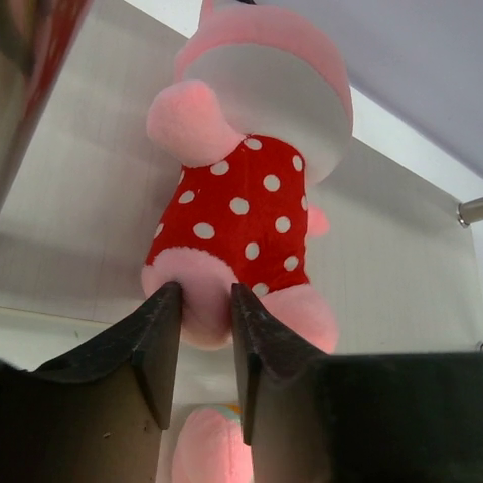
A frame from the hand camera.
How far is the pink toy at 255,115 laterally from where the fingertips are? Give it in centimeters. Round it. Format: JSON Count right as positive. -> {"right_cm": 2}
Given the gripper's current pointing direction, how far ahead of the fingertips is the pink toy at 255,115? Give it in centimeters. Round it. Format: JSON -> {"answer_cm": 7}
